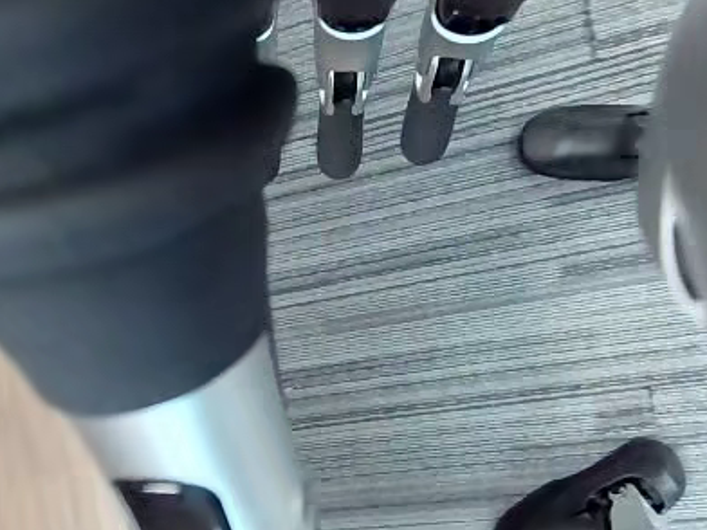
the point at column 92, row 375 vs the point at column 657, row 287 nearer camera	the point at column 92, row 375
closer to camera (the point at column 285, row 437 vs the point at column 489, row 206)	the point at column 285, row 437
measured depth of the point at column 585, row 170	549mm
the point at column 646, row 101 z-depth	560mm
the point at column 368, row 368 distance to camera	594mm
the point at column 368, row 368–the point at column 657, row 287 distance	284mm
